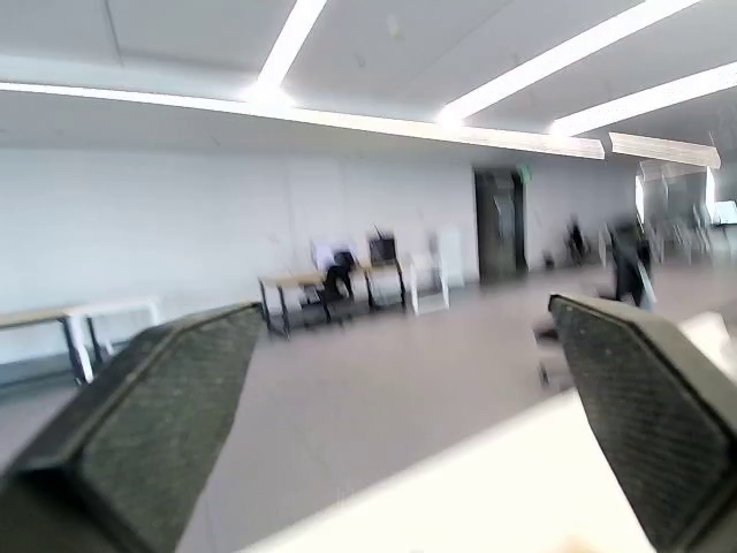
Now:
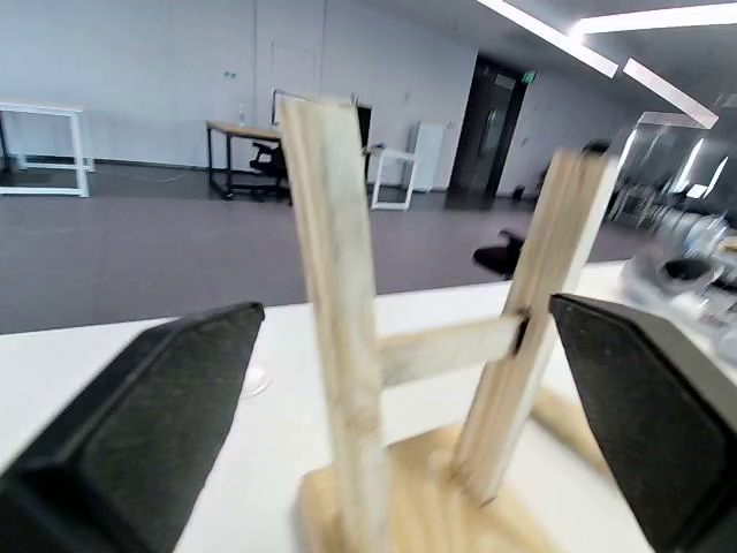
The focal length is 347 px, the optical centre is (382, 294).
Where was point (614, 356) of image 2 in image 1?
on the gripper
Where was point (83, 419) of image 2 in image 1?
on the gripper
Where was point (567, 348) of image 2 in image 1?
on the gripper
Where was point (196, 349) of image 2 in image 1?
on the gripper
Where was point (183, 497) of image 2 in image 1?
on the gripper
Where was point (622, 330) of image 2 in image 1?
on the gripper
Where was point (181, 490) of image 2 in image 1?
on the gripper
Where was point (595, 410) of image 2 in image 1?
on the gripper
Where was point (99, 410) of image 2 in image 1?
on the gripper
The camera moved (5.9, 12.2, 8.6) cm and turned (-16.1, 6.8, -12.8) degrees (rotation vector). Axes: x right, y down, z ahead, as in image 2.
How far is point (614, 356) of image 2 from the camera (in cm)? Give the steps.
Same point in image 1: it moves with the camera, so can't triangulate
Depth ≈ 7.2 cm
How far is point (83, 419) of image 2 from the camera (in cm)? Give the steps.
Same point in image 1: it moves with the camera, so can't triangulate
Depth ≈ 4.8 cm
